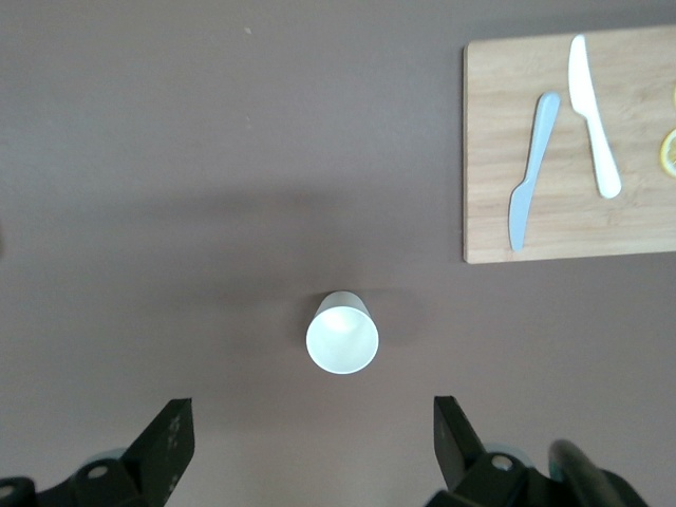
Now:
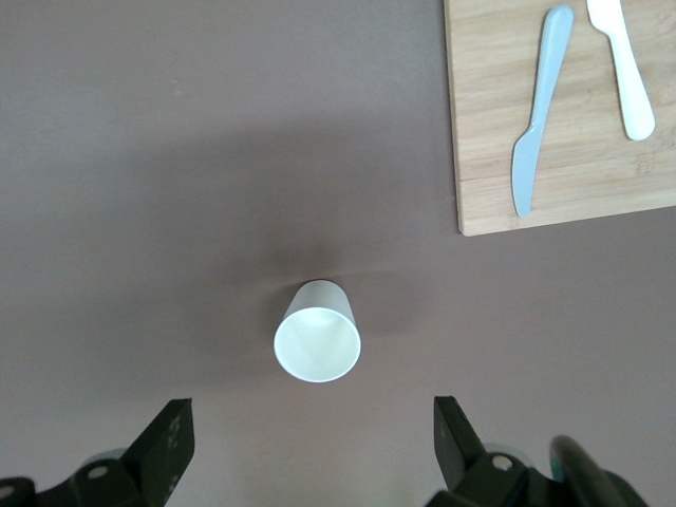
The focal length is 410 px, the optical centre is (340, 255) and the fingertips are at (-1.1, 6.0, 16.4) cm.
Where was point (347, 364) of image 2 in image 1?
[365, 359]
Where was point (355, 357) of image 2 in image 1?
[372, 354]
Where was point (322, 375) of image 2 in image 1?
[343, 367]
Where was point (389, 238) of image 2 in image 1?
[405, 260]
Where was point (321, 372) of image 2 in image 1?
[343, 364]
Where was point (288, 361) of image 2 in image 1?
[317, 352]
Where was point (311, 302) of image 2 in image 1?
[340, 303]
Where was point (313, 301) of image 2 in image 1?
[341, 302]
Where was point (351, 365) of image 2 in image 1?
[368, 361]
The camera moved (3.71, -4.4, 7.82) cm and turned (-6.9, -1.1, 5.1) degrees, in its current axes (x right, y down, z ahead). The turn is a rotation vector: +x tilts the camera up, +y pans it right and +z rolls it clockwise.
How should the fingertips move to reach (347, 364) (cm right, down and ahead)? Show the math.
Match in image 1: (365, 359)
Lens distortion: small
Without the rotation = (365, 359) rotated by (6.9, 1.1, -5.1) degrees = (379, 305)
Disparity in y = 305 - 364 = -59 px
Pixels from centre = 305 - 255 = 50 px
Depth = (focal length * move down - pixels from centre * move ahead) / disparity = (410 * (-4.4) - 50 * 7.82) / (-59) = (-1804 - 391) / (-59) = -2195 / (-59) = 37.2 cm
Right of the camera = (x - centre x) * depth / focal length = (347 - 340) * 37.2 / 410 = 0.6 cm
Down from the camera = (y - centre y) * depth / focal length = (364 - 255) * 37.2 / 410 = 9.9 cm
From the fingertips = (right, down, depth) - fingertips = (0.6, 9.9, 37.2) - (-1.1, 6.0, 16.4) = (1.7, 3.9, 20.8) cm
Would the fingertips close on that exact spot? no
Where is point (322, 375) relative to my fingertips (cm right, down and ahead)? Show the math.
Match in image 1: (343, 367)
Lens distortion: small
Without the rotation = (343, 367) rotated by (6.9, 1.1, -5.1) degrees = (358, 314)
Disparity in y = 314 - 375 = -61 px
Pixels from centre = 314 - 255 = 59 px
Depth = (focal length * move down - pixels from centre * move ahead) / disparity = (410 * (-4.4) - 59 * 7.82) / (-61) = (-1804 - 461.38) / (-61) = -2265.38 / (-61) = 37.1 cm
Right of the camera = (x - centre x) * depth / focal length = (322 - 340) * 37.1 / 410 = -1.6 cm
Down from the camera = (y - centre y) * depth / focal length = (375 - 255) * 37.1 / 410 = 10.9 cm
From the fingertips = (right, down, depth) - fingertips = (-1.6, 10.9, 37.1) - (-1.1, 6.0, 16.4) = (-0.5, 4.9, 20.7) cm
Would the fingertips close on that exact spot? no
